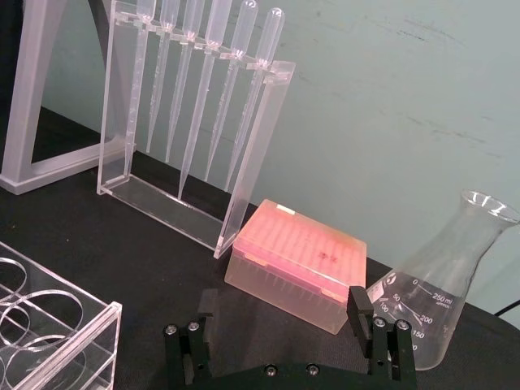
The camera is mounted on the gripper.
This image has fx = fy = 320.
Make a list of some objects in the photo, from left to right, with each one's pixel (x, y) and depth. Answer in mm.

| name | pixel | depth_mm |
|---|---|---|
| clear acrylic pipette stand | [116, 178] | 352 |
| clear plastic transfer pipette | [169, 11] | 267 |
| clear plastic transfer pipette | [193, 13] | 258 |
| clear plastic transfer pipette | [219, 11] | 245 |
| clear acrylic tube rack | [220, 108] | 277 |
| clear plastic transfer pipette | [247, 15] | 240 |
| clear plastic transfer pipette | [271, 32] | 236 |
| pink pipette tip box | [300, 265] | 264 |
| glass erlenmeyer flask | [428, 291] | 256 |

